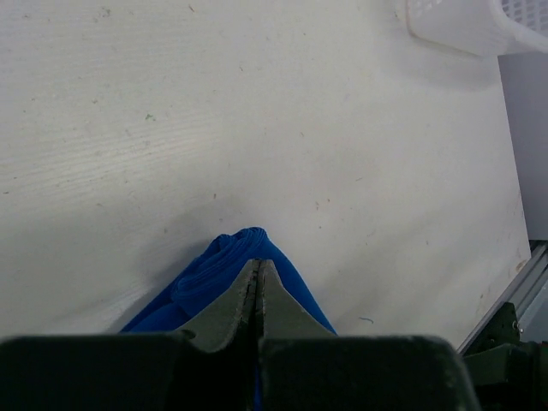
Range to the point at x=97, y=71? No need to be exact. Tell me briefly.
The depth is 20 centimetres.

Find the distance between the point at x=480, y=195 and the camera. No need to be exact. Tell me briefly.
The point at x=480, y=195 sits about 50 centimetres away.

Which is closer to where the photo was taken from, the point at x=314, y=252 or the point at x=402, y=104? Tell me briefly.
The point at x=314, y=252 is closer to the camera.

From this vantage point, how far off is the point at x=68, y=268? No need to be exact. Tell me briefly.
Approximately 19 centimetres.

Estimate the distance between the camera and the point at x=116, y=85. No need to be exact. Tell me briefly.
The depth is 21 centimetres.

distance camera the point at x=321, y=41
No need to be exact. Tell me briefly.
Looks like 31 centimetres.

Report the point-to-point distance between the point at x=97, y=71 and the point at x=68, y=268. No need to be exact. Tell me briefly.
12 centimetres

